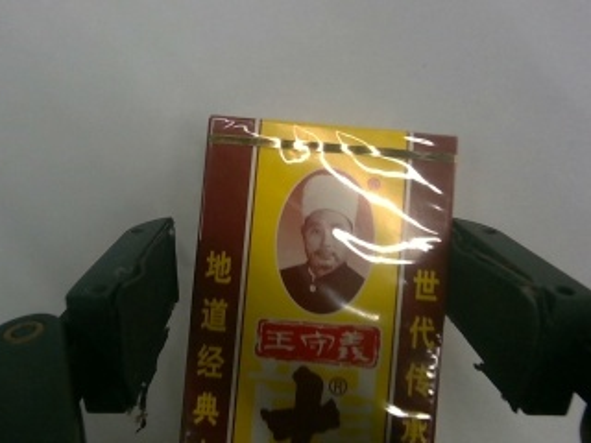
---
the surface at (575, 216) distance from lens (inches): 4.9
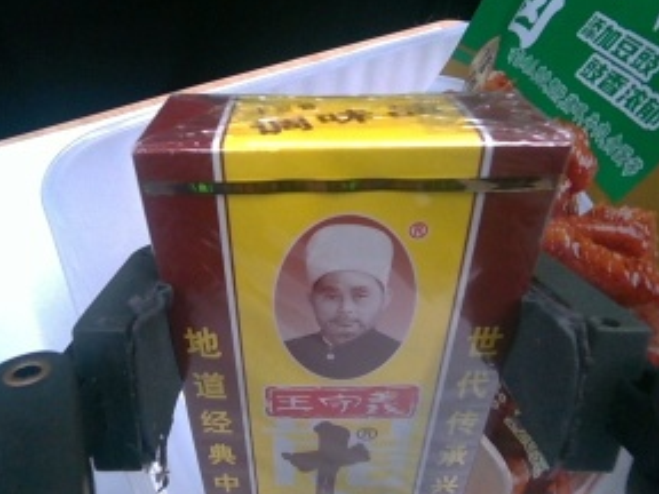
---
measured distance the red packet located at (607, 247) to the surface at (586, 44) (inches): 2.2
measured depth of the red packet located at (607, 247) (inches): 4.9
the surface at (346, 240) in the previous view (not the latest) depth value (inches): 3.7
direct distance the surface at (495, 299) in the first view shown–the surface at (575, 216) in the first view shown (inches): 2.8
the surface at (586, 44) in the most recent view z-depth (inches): 5.5
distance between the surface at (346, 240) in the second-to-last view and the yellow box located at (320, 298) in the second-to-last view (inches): 0.6
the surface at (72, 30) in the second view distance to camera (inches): 38.0
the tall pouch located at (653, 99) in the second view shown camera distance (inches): 4.9
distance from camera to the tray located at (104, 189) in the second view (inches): 6.0
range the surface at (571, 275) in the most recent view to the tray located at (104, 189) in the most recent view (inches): 5.2
